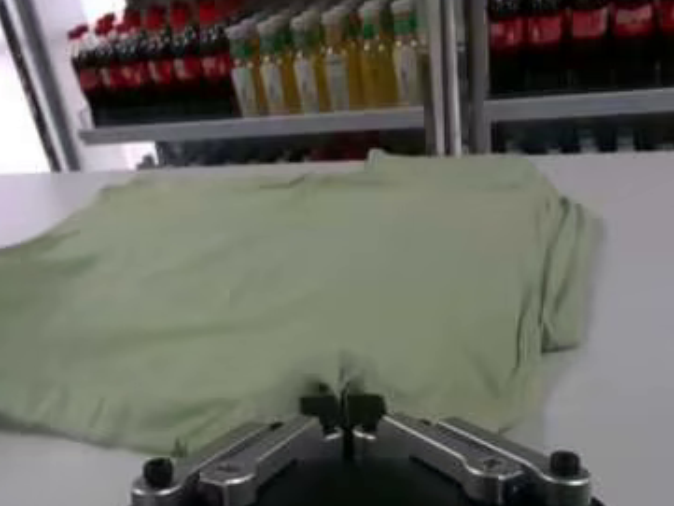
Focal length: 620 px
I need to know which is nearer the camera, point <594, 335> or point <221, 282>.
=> point <594, 335>
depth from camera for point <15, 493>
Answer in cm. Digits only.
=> 35.1
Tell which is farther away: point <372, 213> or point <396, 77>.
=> point <396, 77>
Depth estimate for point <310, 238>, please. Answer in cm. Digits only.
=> 59.5
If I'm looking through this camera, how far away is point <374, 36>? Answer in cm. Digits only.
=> 124.0
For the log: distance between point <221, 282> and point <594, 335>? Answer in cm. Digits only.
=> 30.1
